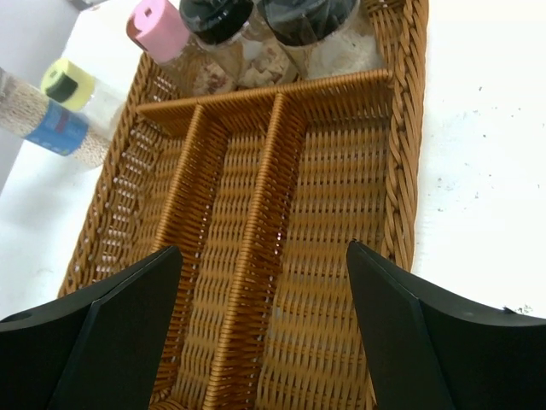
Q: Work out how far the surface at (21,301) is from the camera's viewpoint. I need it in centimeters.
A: 43.4 cm.
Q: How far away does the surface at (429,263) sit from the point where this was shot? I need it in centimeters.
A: 23.0 cm.
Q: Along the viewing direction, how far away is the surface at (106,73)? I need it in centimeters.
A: 52.6 cm.
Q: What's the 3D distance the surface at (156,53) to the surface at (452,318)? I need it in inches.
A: 12.4 in.
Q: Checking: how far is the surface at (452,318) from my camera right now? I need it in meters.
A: 0.065 m.
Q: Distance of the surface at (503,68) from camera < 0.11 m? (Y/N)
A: N.
